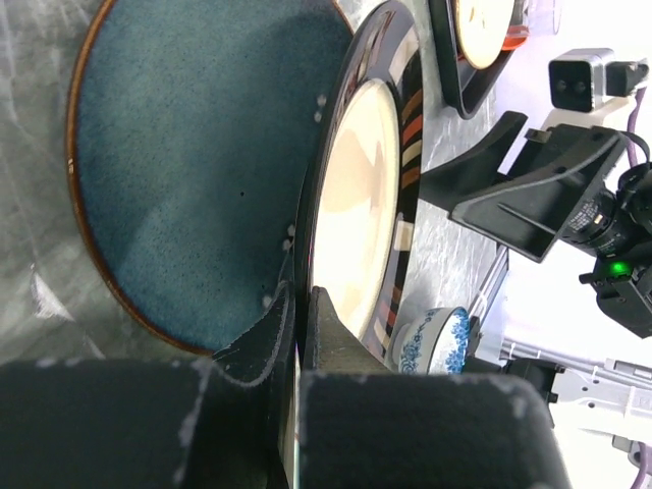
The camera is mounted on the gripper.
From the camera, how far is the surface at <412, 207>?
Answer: approximately 30.0 cm
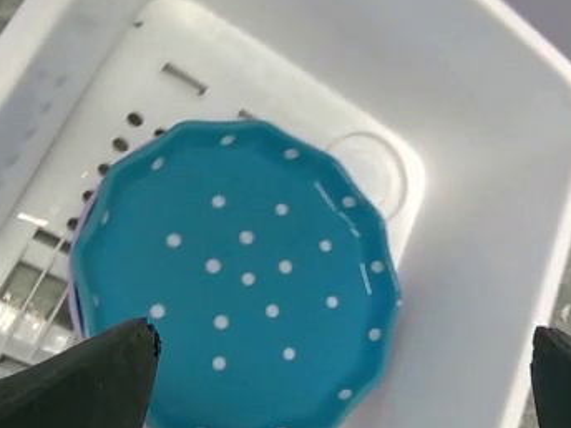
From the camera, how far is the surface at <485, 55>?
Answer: approximately 37.9 cm
